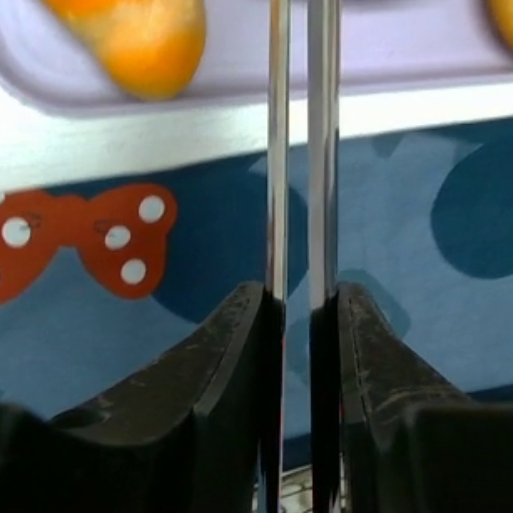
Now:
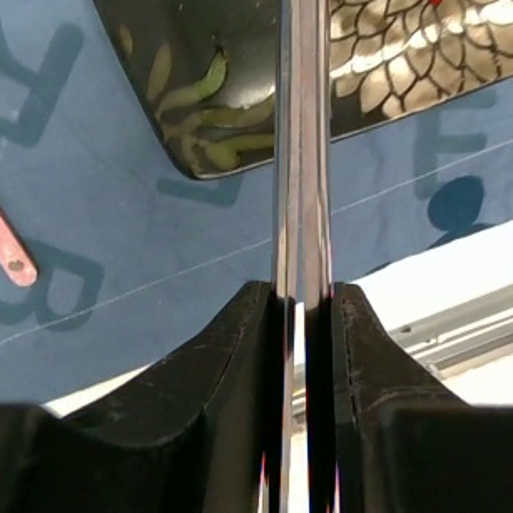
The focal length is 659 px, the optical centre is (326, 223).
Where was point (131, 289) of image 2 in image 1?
out of view
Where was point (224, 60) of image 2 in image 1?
out of view
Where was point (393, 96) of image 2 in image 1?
out of view
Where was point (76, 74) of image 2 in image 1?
out of view
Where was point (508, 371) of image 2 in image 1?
out of view
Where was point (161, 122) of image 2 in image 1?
out of view
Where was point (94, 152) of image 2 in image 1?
out of view
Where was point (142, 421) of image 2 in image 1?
on the gripper
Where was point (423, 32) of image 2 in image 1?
out of view
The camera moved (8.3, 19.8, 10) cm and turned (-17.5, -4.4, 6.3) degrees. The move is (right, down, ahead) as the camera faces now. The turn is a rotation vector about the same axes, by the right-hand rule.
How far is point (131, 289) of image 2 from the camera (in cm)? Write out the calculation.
In image 1: out of view, so can't triangulate
Estimated depth ≈ 32.1 cm
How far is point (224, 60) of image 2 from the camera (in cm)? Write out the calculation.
In image 1: out of view, so can't triangulate
Estimated depth ≈ 27.3 cm
